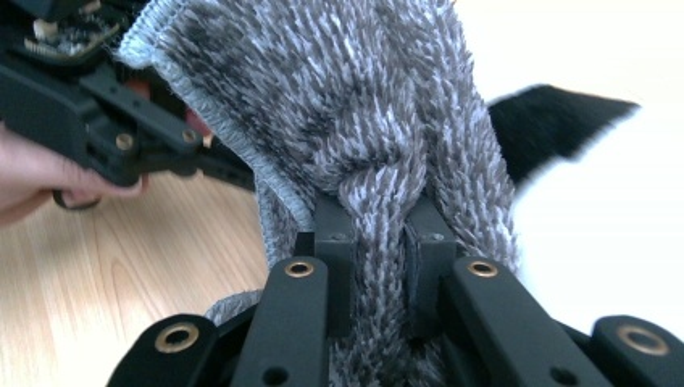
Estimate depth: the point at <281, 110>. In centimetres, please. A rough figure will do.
It's about 9 centimetres away.
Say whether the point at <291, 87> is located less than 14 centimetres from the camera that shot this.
yes
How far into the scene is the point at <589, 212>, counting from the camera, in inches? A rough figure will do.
That's 8 inches.
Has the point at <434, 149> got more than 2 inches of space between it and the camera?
yes
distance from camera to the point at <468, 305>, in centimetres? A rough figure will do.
Roughly 6 centimetres from the viewpoint.
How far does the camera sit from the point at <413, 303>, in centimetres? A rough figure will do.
Around 8 centimetres.
